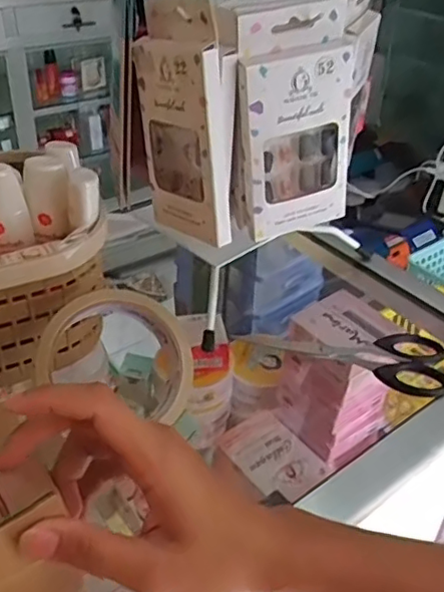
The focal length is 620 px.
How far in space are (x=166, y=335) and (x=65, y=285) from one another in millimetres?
71

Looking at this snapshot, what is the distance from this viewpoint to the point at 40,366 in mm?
352

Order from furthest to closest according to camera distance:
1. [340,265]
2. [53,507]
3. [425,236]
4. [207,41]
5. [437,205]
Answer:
[437,205]
[425,236]
[340,265]
[207,41]
[53,507]

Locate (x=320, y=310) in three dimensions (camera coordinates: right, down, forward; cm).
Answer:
(9.1, 1.3, 57.5)

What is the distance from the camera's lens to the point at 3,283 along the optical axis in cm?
36.1

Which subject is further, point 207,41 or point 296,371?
point 296,371

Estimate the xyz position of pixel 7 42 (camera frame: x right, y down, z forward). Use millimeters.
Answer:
(-574, -678, 1610)

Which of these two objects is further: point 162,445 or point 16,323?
point 16,323

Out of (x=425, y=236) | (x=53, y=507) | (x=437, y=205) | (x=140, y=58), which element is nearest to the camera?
(x=53, y=507)

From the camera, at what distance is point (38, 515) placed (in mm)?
254

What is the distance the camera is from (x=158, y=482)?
26.8 cm

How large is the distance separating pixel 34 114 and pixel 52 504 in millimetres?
1654

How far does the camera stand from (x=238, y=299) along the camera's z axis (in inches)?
30.99

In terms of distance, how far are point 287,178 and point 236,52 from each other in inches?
3.45

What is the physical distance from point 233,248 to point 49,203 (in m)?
0.138

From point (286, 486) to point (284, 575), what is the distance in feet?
1.010

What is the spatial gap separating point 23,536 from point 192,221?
0.213 meters

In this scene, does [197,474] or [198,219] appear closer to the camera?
[197,474]

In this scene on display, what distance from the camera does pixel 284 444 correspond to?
61.8 cm

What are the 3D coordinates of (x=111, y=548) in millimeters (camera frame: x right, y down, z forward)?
(-46, 104, 258)

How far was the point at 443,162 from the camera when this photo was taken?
4.089ft

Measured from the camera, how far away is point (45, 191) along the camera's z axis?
40.9cm

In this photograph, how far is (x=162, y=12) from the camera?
1.184ft
